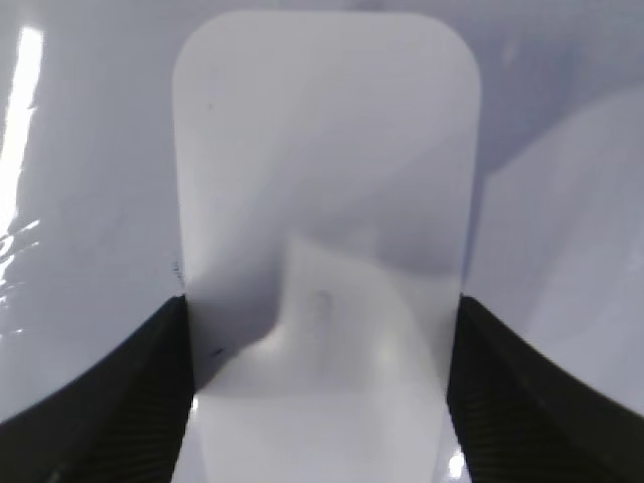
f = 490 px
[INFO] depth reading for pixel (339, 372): 115 mm
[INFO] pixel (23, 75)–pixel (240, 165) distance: 108 mm
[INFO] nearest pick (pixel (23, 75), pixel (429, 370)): pixel (429, 370)
